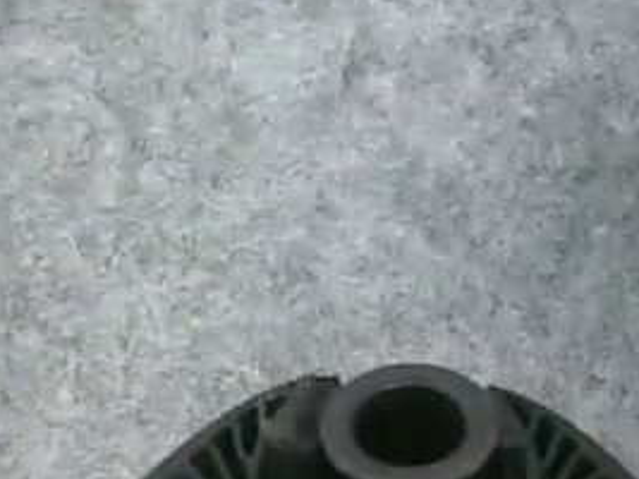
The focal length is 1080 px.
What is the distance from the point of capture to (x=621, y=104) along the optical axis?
0.723 ft

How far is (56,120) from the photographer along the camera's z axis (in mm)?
257

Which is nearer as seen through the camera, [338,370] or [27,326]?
[338,370]

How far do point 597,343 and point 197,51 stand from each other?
111 mm

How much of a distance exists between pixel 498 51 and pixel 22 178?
0.111m

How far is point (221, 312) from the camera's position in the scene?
0.772 feet

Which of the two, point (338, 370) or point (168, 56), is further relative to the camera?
point (168, 56)

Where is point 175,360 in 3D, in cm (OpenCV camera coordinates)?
(-3.0, 2.6, 23.6)

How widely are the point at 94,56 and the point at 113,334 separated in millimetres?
65

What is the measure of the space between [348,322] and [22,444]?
7.5cm

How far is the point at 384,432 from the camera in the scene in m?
0.128

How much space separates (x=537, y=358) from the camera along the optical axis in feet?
0.702

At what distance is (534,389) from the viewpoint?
0.213m

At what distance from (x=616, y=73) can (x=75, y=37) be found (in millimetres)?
125

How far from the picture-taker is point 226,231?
0.784 feet

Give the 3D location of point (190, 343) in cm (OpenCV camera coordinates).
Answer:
(-2.7, 2.2, 23.6)

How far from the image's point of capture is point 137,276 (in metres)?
0.242

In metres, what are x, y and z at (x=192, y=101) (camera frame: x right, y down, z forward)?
(-0.028, -0.031, 0.248)

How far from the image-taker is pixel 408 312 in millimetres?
224

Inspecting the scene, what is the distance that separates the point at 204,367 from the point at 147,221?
3.5 cm
